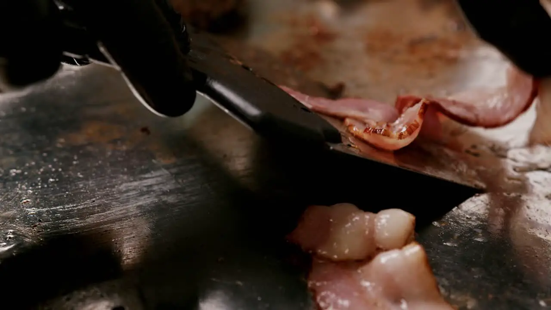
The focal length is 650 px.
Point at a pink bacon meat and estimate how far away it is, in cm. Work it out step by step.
Pixel: (420, 109)
Opposite edges: (285, 91), (534, 97)
Size in the image = sqrt((534 - 285)**2 + (97 - 91)**2) = 249 px
Actual size ~ 11.7 cm
Depth = focal length * actual size / size in the image = 650 * 11.7 / 249 = 30.5 cm
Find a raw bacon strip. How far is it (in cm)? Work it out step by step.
Pixel: (379, 282)
Opposite edges: (308, 283), (436, 281)
Size in the image = sqrt((436 - 308)**2 + (283 - 281)**2) = 128 px
Actual size ~ 4.7 cm
Depth = focal length * actual size / size in the image = 650 * 4.7 / 128 = 23.9 cm
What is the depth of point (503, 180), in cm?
29.2
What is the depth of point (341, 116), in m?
0.29
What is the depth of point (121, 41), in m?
0.22
